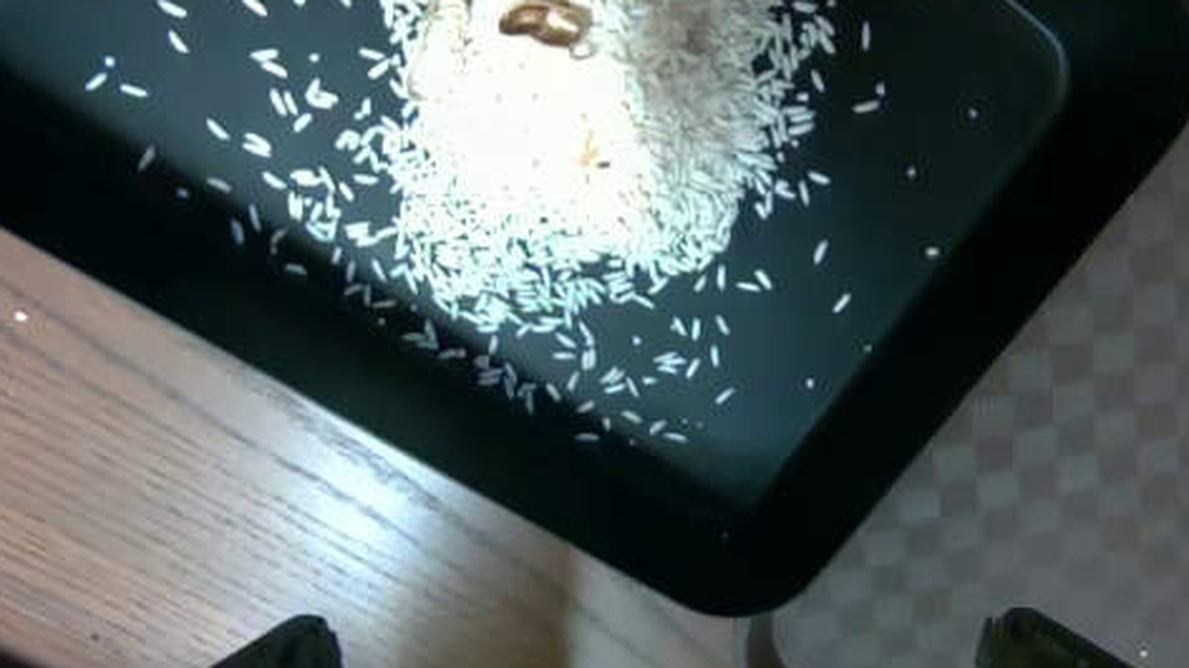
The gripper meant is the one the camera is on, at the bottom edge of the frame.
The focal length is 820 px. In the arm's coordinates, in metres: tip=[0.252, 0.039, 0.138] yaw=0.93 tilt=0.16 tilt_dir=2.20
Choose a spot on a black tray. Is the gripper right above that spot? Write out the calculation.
Black tray: pixel (1044, 59)
Spot straight below the gripper: (630, 331)
Gap right in the image ≈ 0.108 m
Gap up in the image ≈ 0.074 m
Image right, in the arm's axes = (cos(yaw), sin(yaw)) = (cos(0.93), sin(0.93)) = (0.598, 0.802)
Image up, in the arm's axes = (-sin(yaw), cos(yaw)) = (-0.802, 0.598)
Move = gap right × image right + gap up × image up = 0.108 × (0.598, 0.802) + 0.074 × (-0.802, 0.598) = (0.005, 0.131) m
Goal = tip + move = (0.252, 0.039) + (0.005, 0.131) = (0.257, 0.170) m
Length of the move = √(0.005² + 0.131²) = 0.131 m
Lined up (within 0.02 m)? 0.131 ≥ 0.02, so no
